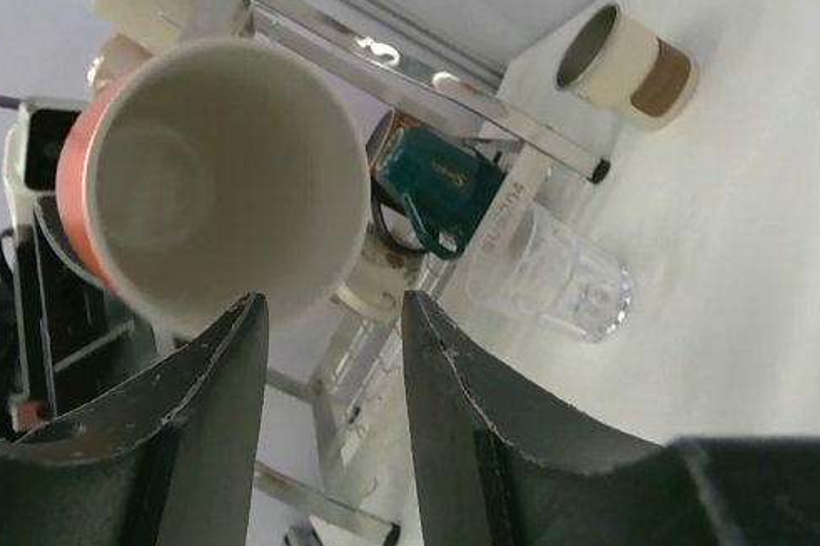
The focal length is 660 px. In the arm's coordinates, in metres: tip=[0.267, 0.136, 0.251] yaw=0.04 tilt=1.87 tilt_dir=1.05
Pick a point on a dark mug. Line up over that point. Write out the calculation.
Dark mug: pixel (435, 176)
Spot straight below the gripper: below the picture
Error right in the picture ≈ -0.002 m
Error up in the picture ≈ 0.438 m
Picture right, in the arm's axes = (cos(yaw), sin(yaw)) = (cos(0.04), sin(0.04)) = (0.999, 0.040)
Picture up, in the arm's axes = (-sin(yaw), cos(yaw)) = (-0.040, 0.999)
Move = error right * picture right + error up * picture up = -0.002 * (0.999, 0.040) + 0.438 * (-0.040, 0.999) = (-0.020, 0.437) m
New position = tip + move = (0.267, 0.136) + (-0.020, 0.437) = (0.247, 0.573) m
Distance to move = sqrt((-0.020)^2 + 0.437^2) = 0.437 m
Lined up already (within 0.02 m)? 0.437 >= 0.02, so no
